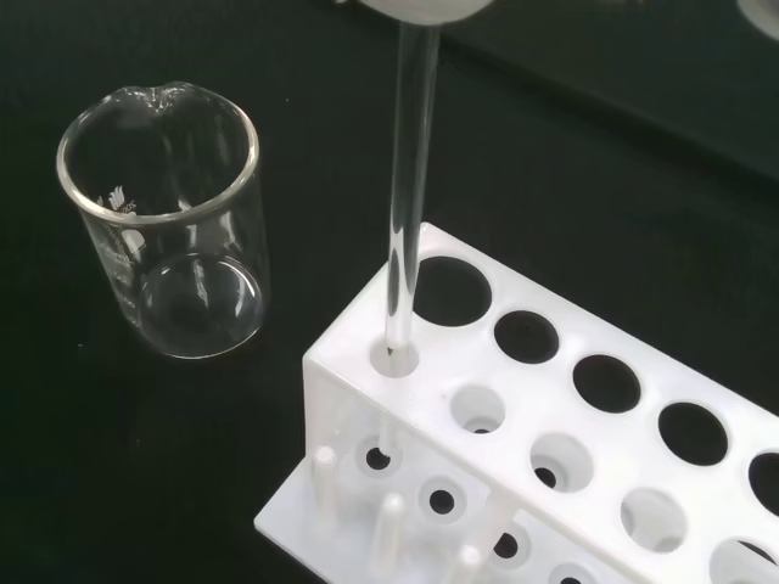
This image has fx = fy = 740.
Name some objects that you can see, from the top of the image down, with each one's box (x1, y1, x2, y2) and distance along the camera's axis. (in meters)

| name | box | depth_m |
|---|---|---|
| clear glass beaker | [57, 83, 269, 359] | 0.304 |
| white test tube rack | [256, 225, 779, 584] | 0.216 |

